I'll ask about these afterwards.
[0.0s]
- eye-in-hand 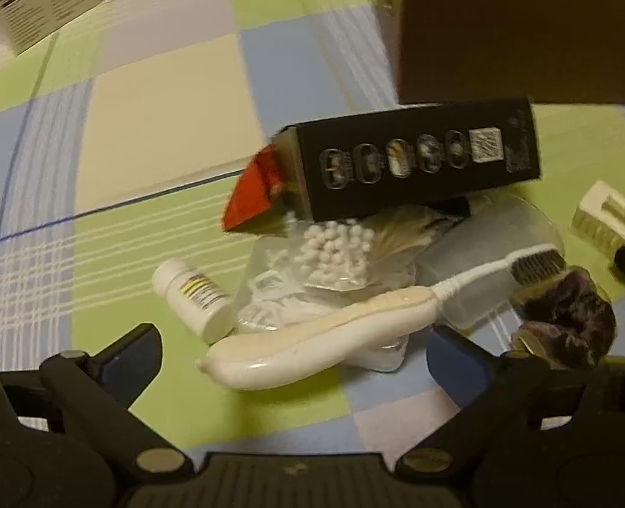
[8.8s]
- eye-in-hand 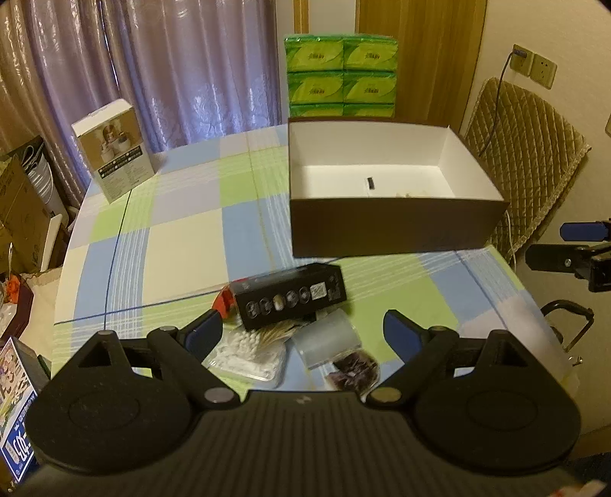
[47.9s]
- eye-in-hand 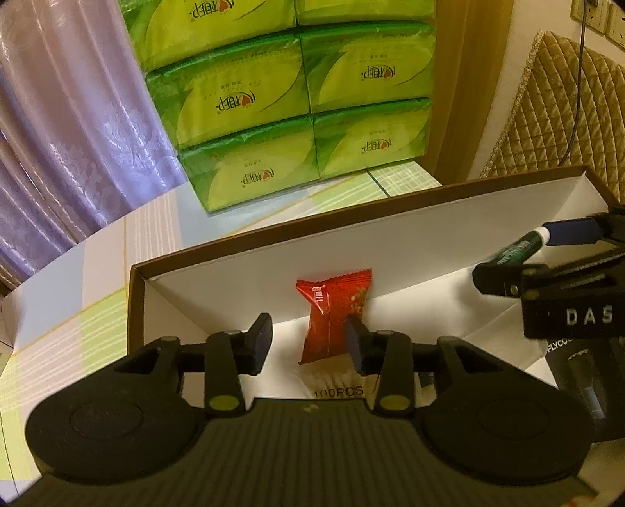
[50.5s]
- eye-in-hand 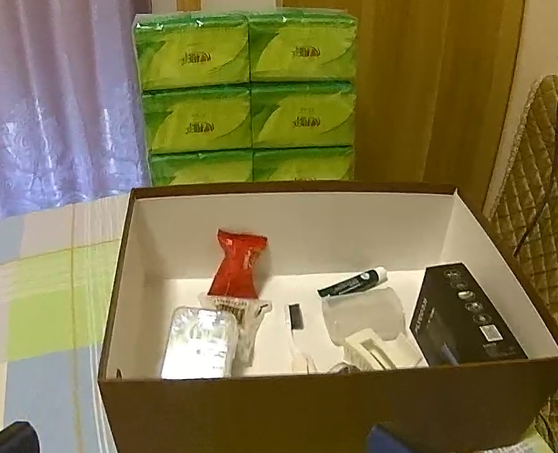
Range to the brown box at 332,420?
approximately 33.4 cm
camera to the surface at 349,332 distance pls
approximately 48.8 cm
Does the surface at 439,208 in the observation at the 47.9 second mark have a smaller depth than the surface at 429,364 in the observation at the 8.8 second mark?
no
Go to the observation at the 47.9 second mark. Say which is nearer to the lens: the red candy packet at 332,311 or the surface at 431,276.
the red candy packet at 332,311
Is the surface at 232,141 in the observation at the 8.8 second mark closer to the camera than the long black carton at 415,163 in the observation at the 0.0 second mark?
no
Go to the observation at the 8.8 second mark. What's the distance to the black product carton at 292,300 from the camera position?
approximately 31.3 cm
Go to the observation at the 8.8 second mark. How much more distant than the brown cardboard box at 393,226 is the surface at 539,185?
approximately 22.3 cm
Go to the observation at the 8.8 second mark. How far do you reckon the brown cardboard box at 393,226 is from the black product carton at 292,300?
approximately 18.3 cm
